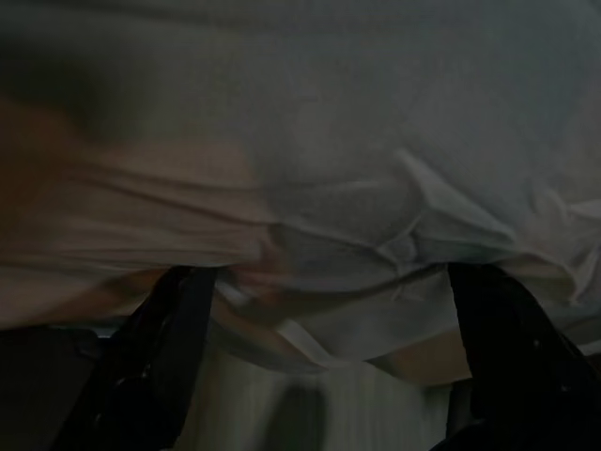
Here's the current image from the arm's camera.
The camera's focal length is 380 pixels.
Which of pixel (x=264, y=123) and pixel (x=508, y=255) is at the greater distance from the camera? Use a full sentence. Between pixel (x=264, y=123) and pixel (x=508, y=255), the object deeper in the scene is pixel (x=508, y=255).
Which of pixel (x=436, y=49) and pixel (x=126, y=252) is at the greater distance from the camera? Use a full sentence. Between pixel (x=436, y=49) and pixel (x=126, y=252), the object deeper in the scene is pixel (x=126, y=252).
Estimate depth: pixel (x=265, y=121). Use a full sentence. The estimated depth of pixel (x=265, y=121) from the camera is 0.062 m.
